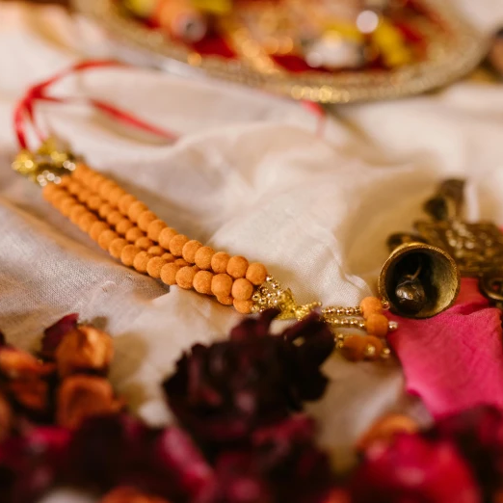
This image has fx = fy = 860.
> Seen from the camera, which is farther off, the maroon dried flower at (249, 379) or the gold beaded tassel at (180, 251)?
gold beaded tassel
> How long is it, the maroon dried flower at (249, 379) (cm)?
4.8
